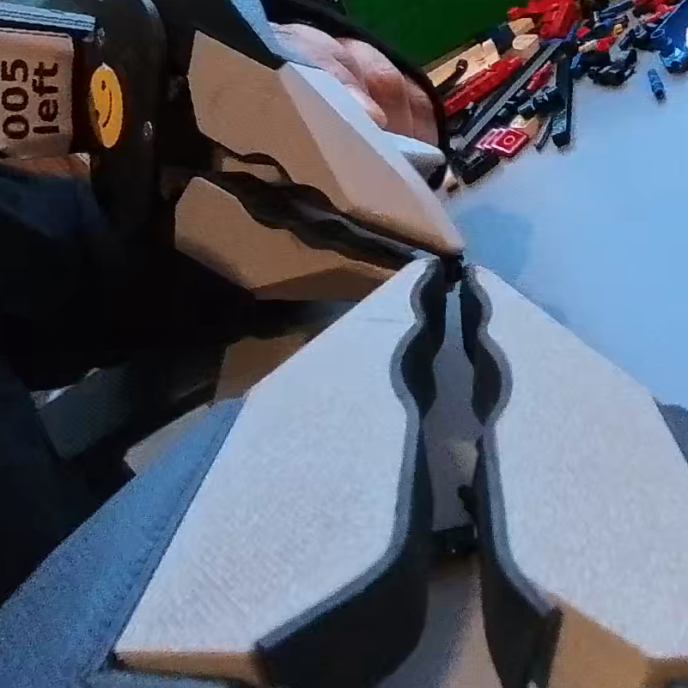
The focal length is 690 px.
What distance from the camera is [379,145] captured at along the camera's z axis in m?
0.16

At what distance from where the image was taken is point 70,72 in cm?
24.1

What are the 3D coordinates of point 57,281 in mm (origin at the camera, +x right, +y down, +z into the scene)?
(-157, -37, 423)

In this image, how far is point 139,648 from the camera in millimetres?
69

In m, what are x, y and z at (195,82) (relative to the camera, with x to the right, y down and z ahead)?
(-0.039, -0.074, 0.202)

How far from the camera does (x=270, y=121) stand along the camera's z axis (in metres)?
0.18

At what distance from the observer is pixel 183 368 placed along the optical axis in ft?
1.56

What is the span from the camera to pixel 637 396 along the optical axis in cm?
9.2

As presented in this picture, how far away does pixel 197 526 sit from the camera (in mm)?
80

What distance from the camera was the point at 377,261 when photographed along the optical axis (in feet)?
0.52

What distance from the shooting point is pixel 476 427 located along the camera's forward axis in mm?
265
